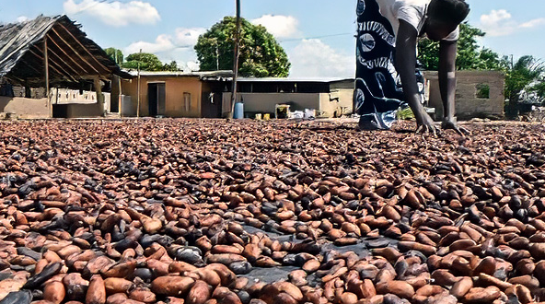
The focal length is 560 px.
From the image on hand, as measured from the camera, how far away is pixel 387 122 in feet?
19.0

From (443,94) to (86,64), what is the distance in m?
13.4

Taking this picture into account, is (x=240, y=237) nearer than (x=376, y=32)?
Yes

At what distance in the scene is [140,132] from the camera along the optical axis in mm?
5790

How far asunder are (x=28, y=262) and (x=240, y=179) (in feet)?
4.65

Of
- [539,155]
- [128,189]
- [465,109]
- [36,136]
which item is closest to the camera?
[128,189]

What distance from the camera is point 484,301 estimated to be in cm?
152

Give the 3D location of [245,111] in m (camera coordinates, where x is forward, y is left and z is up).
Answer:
(22.10, 1.07, 1.62)

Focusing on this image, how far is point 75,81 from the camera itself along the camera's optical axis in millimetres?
18704

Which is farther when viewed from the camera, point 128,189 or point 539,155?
point 539,155

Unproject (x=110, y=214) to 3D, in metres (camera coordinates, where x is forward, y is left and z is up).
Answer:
(2.27, 0.66, -0.25)

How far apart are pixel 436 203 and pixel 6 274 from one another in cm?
180

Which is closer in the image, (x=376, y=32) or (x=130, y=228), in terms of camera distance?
(x=130, y=228)

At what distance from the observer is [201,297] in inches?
58.7

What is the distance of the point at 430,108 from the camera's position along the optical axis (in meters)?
16.8

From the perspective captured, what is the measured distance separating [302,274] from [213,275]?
0.97 feet

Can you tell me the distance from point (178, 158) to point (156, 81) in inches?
771

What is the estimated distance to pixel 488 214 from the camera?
96.4 inches

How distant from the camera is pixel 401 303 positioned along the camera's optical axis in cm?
149

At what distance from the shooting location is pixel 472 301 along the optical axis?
152 cm

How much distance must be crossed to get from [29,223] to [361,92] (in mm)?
4042

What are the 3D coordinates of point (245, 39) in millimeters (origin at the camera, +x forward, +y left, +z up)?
(30182, 1472, 6096)

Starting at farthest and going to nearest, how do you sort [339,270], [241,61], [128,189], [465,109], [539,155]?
[241,61], [465,109], [539,155], [128,189], [339,270]
